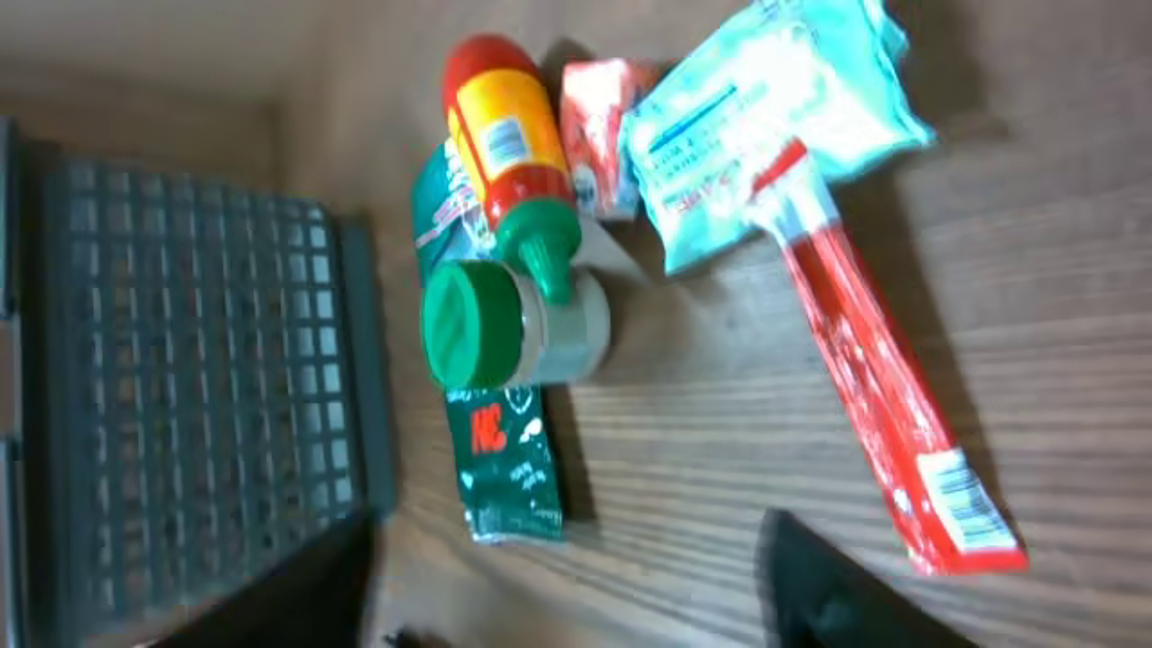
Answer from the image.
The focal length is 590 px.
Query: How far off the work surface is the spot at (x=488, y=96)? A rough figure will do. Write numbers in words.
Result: six centimetres
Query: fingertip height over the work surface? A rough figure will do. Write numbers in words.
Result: sixteen centimetres
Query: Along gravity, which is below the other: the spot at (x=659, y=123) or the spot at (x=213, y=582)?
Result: the spot at (x=659, y=123)
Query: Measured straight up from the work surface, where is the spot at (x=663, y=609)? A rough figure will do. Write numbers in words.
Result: zero centimetres
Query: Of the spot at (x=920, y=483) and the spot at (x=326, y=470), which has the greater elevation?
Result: the spot at (x=326, y=470)
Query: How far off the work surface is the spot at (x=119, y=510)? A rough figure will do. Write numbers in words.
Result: twenty-two centimetres
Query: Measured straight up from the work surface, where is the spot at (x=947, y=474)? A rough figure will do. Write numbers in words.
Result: two centimetres
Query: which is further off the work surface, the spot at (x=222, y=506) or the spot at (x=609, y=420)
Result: the spot at (x=222, y=506)
